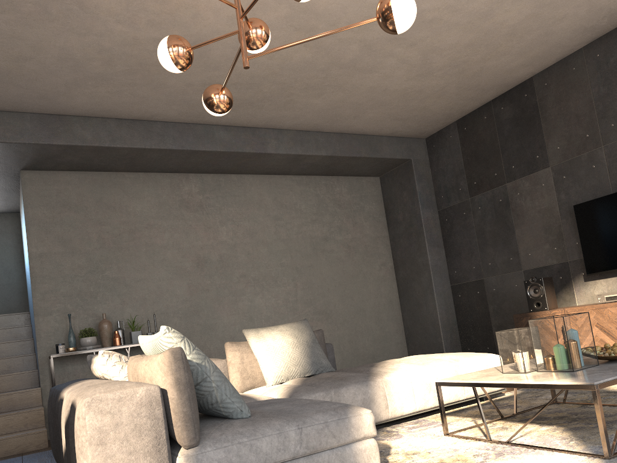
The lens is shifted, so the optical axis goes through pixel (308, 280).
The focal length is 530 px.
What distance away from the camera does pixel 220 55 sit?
4.44 meters

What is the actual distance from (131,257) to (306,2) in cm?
331

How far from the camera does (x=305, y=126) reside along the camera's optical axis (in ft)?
20.5

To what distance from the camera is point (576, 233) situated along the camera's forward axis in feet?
17.9

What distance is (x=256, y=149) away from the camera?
601 cm

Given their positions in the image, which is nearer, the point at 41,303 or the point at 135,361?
the point at 135,361

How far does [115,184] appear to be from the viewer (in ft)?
19.5

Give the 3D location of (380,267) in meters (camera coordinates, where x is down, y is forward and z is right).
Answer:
(-0.18, 7.50, 1.01)

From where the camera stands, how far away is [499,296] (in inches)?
251

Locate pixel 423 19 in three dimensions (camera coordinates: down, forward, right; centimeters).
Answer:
(-213, 434, 94)

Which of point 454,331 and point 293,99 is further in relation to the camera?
point 454,331

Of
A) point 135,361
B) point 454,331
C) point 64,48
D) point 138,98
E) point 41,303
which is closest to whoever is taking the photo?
point 135,361

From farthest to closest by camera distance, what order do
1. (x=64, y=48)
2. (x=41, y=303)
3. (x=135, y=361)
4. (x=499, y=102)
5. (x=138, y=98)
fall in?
(x=499, y=102)
(x=41, y=303)
(x=138, y=98)
(x=64, y=48)
(x=135, y=361)

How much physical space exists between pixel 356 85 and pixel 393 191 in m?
2.36

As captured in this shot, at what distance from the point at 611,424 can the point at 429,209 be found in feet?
15.7

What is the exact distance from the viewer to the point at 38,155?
520 centimetres

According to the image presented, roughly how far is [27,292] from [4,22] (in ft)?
13.3

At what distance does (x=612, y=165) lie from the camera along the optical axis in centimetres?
507

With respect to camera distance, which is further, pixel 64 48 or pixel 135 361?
pixel 64 48

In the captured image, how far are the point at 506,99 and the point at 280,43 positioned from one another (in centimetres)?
301

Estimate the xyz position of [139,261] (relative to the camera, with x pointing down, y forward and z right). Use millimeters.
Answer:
(-211, 5931, -1884)

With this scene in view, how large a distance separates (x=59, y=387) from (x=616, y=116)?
521cm

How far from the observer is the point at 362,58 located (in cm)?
483
